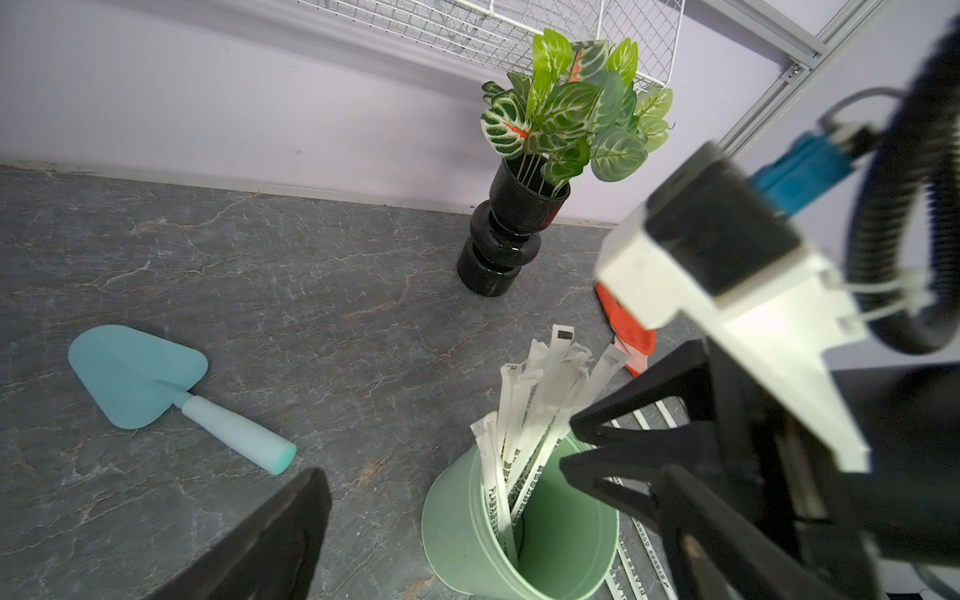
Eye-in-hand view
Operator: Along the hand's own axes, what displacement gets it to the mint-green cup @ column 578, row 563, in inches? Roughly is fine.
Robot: right by 3 in / down by 7 in / forward by 3 in
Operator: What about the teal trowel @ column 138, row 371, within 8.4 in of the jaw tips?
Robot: nope
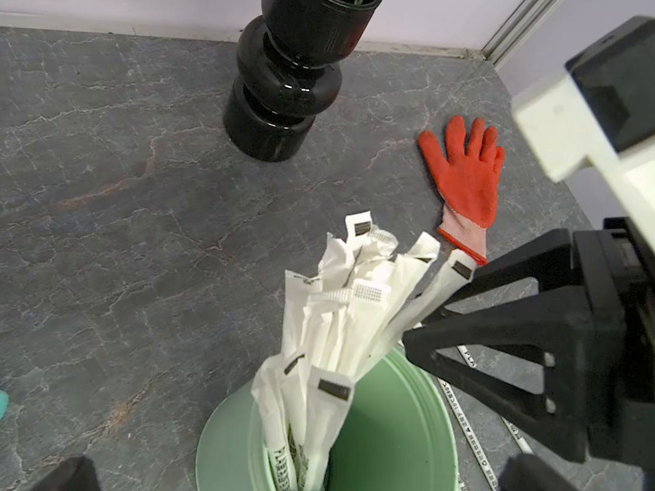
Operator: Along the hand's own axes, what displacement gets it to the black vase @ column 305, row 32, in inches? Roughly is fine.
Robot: right by 0 in / up by 3 in / forward by 12 in
